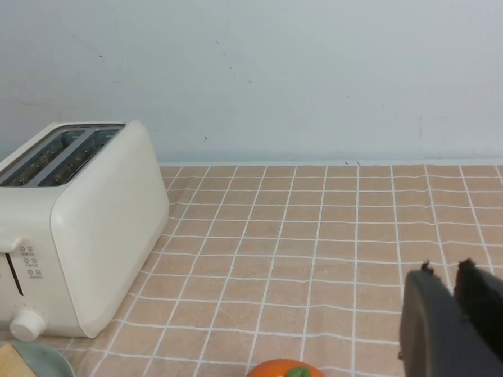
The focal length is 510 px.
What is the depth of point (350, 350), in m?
0.479
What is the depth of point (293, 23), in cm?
71.3
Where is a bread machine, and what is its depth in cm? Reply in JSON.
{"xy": [99, 225], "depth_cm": 49.6}
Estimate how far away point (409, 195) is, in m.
0.692
